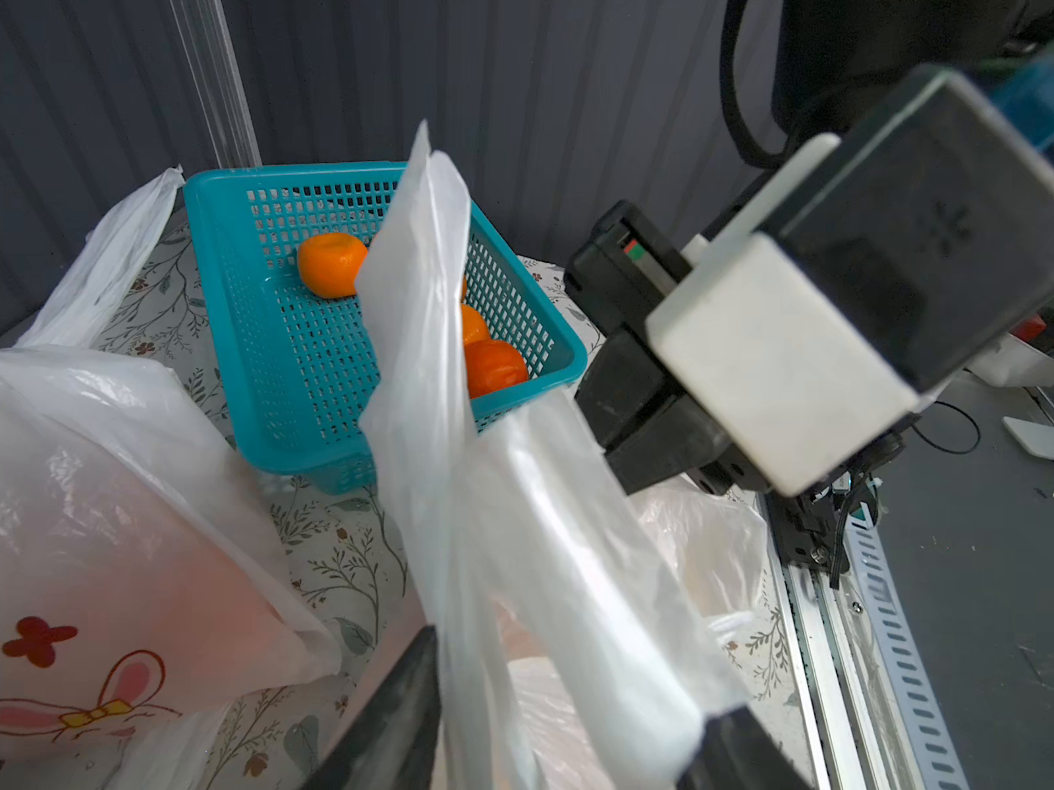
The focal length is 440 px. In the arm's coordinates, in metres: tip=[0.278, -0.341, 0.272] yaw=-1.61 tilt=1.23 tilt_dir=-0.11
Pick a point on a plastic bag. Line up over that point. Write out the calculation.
Plastic bag: at (110, 607)
Where the gripper would land: (477, 774)
Error right in the picture: about -0.182 m
Error up in the picture: about 0.046 m
Picture right, in the arm's axes = (cos(yaw), sin(yaw)) = (cos(-1.61), sin(-1.61)) = (-0.039, -0.999)
Picture up, in the arm's axes = (-sin(yaw), cos(yaw)) = (0.999, -0.039)
Move = error right * picture right + error up * picture up = -0.182 * (-0.039, -0.999) + 0.046 * (0.999, -0.039) = (0.053, 0.180) m
Goal = tip + move = (0.278, -0.341) + (0.053, 0.180) = (0.331, -0.161) m
Distance to move = sqrt(0.053^2 + 0.180^2) = 0.188 m
Lined up before the move (within 0.02 m)? 0.188 >= 0.02, so no
